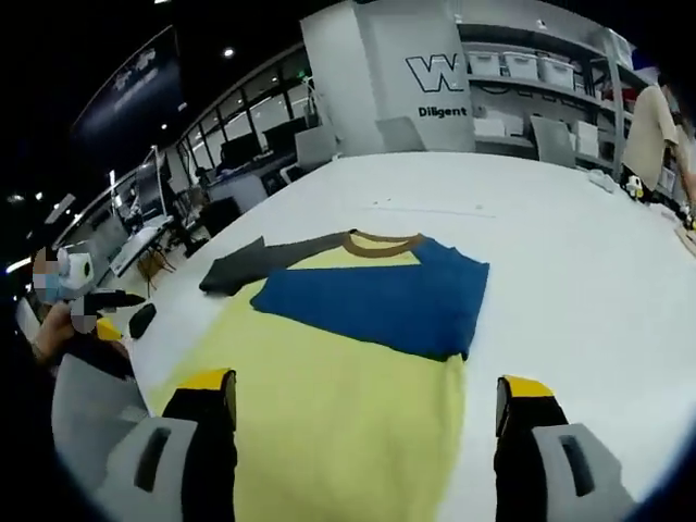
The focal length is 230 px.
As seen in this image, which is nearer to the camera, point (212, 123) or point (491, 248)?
point (491, 248)

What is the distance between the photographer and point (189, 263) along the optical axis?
1.685ft

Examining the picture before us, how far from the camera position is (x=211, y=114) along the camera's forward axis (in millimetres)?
3203

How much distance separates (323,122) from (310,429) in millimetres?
2624

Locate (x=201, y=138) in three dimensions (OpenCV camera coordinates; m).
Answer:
(-3.709, -3.104, 3.675)

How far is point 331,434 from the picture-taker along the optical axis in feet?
0.523

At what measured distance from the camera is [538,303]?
0.211 meters

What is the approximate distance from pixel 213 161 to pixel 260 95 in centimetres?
207.0

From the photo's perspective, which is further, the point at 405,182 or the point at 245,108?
the point at 245,108

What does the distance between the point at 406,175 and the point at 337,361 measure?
1.956 ft

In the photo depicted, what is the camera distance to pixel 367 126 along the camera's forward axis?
6.868ft

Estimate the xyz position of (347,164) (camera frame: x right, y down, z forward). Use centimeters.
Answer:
(-6.1, -47.7, 93.8)

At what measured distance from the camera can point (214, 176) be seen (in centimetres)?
249.8

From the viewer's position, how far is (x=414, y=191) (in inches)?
20.78

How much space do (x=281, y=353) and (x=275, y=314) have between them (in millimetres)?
66

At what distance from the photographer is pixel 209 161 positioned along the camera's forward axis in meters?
4.005

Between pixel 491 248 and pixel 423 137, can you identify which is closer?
pixel 491 248
